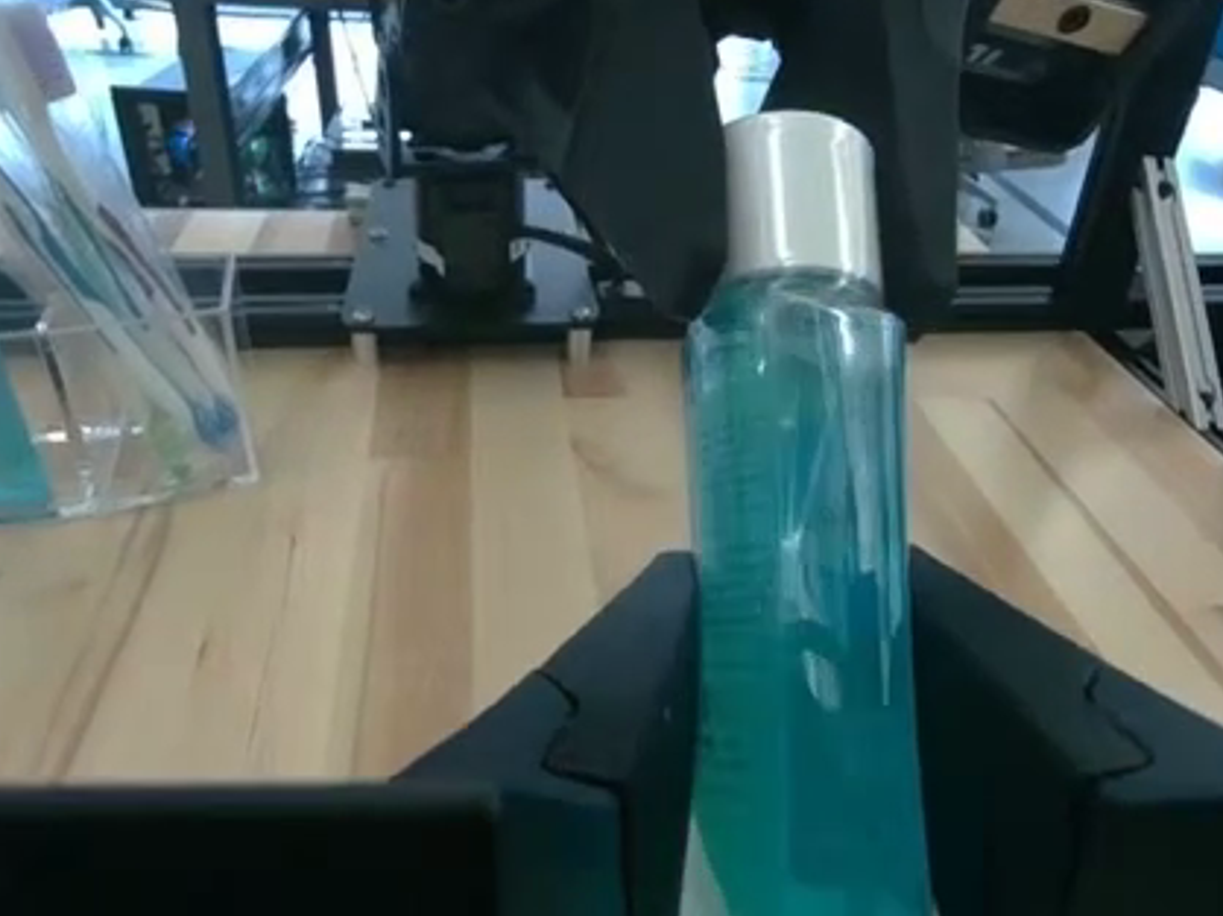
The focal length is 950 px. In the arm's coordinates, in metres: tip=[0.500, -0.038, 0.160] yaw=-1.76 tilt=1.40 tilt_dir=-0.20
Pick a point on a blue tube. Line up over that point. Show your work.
Blue tube: pixel (797, 560)
Spot straight below the gripper: (796, 586)
Error right in the image ≈ -0.003 m
Error up in the image ≈ -0.013 m (measured in the arm's xy plane; from this camera angle, the point appears above the landing spot)
Image right, in the arm's axes = (cos(yaw), sin(yaw)) = (cos(-1.76), sin(-1.76)) = (-0.188, -0.982)
Image up, in the arm's axes = (-sin(yaw), cos(yaw)) = (0.982, -0.188)
Move = error right × image right + error up × image up = -0.003 × (-0.188, -0.982) + (-0.013) × (0.982, -0.188) = (-0.012, 0.005) m
New position = tip + move = (0.500, -0.038) + (-0.012, 0.005) = (0.488, -0.033) m
Length of the move = √((-0.012)² + 0.005²) = 0.013 m
Lined up before moving (within 0.02 m)? 0.013 < 0.02, so yes
